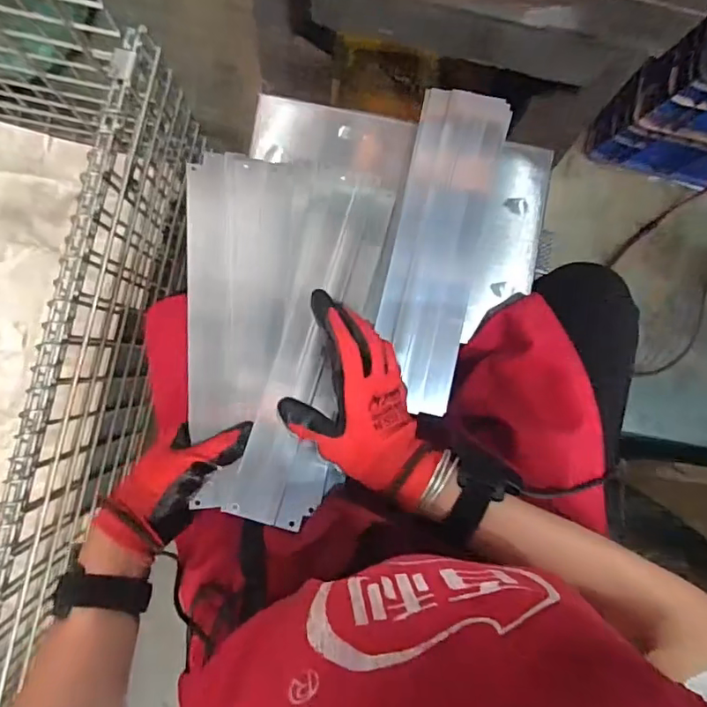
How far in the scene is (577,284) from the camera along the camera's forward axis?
0.629 m

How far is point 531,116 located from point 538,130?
0.063 ft

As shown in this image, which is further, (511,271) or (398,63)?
(398,63)

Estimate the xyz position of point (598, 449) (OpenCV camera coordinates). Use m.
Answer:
(0.229, 0.090, 0.498)

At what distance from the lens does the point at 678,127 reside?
36.68 inches

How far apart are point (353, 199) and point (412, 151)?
0.095 meters

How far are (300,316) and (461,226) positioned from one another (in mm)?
196

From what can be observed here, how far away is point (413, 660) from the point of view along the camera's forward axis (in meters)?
0.241

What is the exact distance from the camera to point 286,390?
0.462 m

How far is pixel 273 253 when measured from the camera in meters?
0.500

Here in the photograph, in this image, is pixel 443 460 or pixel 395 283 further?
pixel 395 283

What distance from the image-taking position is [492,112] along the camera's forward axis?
529mm

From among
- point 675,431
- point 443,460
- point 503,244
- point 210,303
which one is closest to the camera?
point 443,460

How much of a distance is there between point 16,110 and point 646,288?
3.853 feet

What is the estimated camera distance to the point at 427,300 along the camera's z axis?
542mm

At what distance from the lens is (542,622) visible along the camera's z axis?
25.1 cm

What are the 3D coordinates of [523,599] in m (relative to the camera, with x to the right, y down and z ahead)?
(0.086, 0.124, 0.268)

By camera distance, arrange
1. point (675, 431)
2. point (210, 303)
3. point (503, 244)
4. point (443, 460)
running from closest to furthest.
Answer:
point (443, 460) → point (210, 303) → point (503, 244) → point (675, 431)

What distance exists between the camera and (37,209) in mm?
913

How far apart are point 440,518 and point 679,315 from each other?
0.988m

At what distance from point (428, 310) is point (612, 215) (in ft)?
2.963

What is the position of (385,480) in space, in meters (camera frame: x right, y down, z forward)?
(0.024, 0.096, 0.400)

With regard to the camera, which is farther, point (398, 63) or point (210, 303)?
point (398, 63)
